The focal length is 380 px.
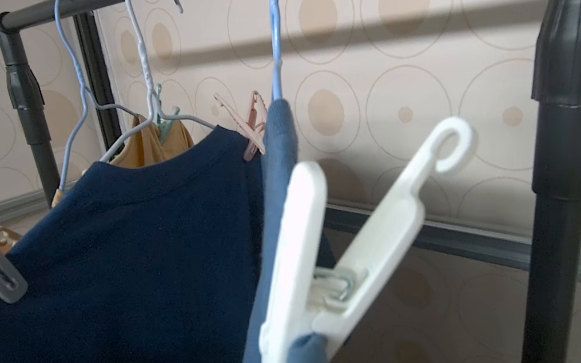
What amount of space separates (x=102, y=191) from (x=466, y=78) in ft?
1.14

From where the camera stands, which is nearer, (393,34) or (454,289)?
(393,34)

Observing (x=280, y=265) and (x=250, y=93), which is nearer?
(x=280, y=265)

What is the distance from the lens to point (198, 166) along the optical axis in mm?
355

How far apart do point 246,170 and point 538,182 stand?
0.29 meters

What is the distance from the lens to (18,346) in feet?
0.79

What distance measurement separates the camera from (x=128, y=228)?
298mm

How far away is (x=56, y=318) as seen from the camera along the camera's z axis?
0.26 meters

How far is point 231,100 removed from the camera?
2.005 ft

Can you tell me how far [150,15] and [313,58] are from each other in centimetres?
34.7

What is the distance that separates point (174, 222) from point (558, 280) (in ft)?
0.91

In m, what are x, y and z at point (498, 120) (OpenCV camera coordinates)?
(0.211, -0.057, 0.376)

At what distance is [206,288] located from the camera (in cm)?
37.0

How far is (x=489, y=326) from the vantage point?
0.46m

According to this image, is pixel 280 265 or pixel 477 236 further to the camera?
pixel 477 236

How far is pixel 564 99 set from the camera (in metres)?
0.16

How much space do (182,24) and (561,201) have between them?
60.0cm

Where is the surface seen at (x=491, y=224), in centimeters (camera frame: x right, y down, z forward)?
(22.3, 4.5, 41.3)

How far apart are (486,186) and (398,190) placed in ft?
1.19

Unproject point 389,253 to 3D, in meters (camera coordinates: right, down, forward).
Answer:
(0.023, 0.016, 0.088)

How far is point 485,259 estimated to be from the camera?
0.40 m

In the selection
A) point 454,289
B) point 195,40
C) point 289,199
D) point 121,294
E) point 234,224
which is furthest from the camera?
point 195,40

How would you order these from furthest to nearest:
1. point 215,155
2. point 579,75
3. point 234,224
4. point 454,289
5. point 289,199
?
point 454,289 > point 234,224 > point 215,155 > point 579,75 > point 289,199
